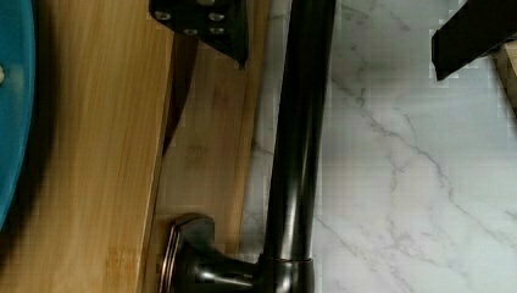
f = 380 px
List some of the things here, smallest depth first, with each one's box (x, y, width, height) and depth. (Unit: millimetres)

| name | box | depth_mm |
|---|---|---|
| blue bowl | [0, 0, 35, 228] | 143 |
| black metal handle | [161, 0, 174, 293] | 165 |

